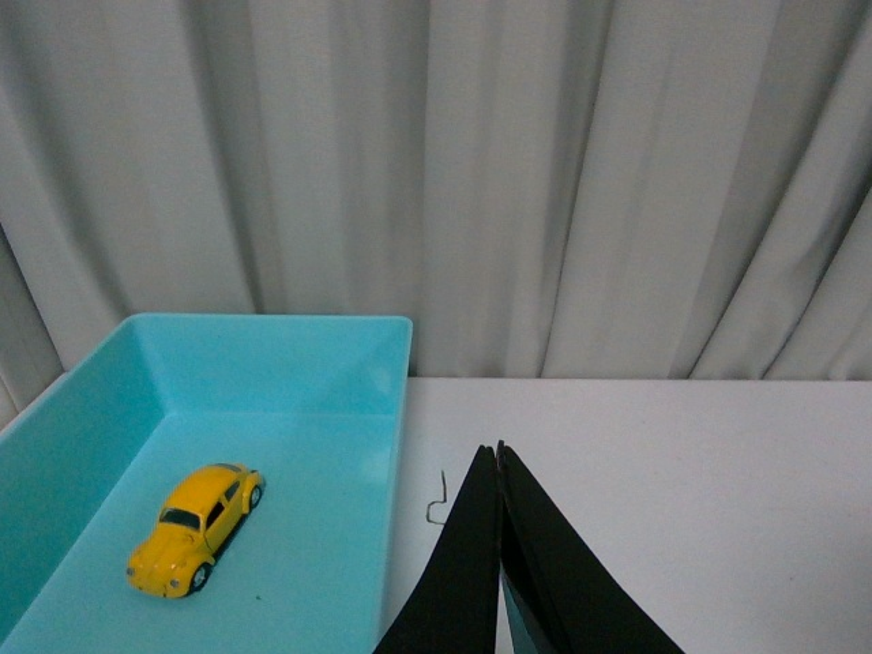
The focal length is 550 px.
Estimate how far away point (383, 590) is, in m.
0.261
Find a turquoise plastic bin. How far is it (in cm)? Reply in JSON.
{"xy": [111, 477], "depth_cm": 41.6}
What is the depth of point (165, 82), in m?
0.391
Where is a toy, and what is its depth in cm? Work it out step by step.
Position in the image: (170, 566)
Edge pixels: (161, 507), (221, 545)
Span in the image = √((221 − 161)² + (545 − 507)²) = 71 px
Real span ≈ 4.6 cm
Depth = focal length × real span / span in the image = 550 × 4.6 / 71 = 35.6 cm
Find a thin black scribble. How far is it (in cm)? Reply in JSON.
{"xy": [443, 480], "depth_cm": 44.1}
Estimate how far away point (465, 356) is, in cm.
54.9
